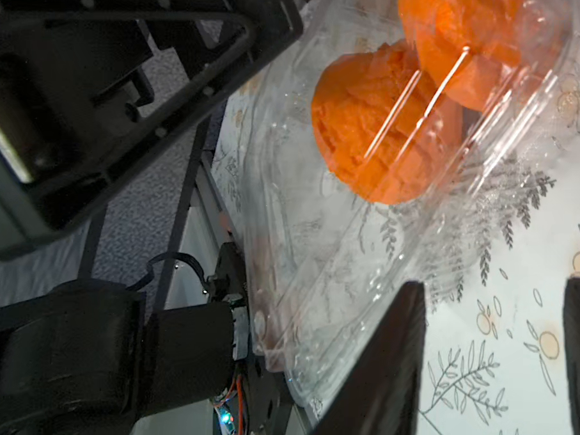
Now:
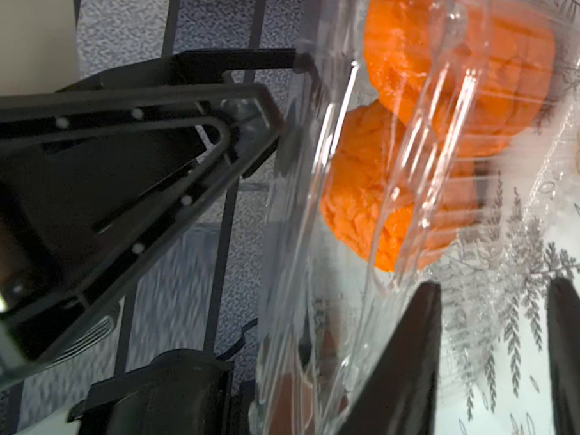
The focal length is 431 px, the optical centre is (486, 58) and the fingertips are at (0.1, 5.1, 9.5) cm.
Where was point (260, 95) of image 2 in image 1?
[285, 0]
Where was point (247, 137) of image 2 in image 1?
[270, 38]
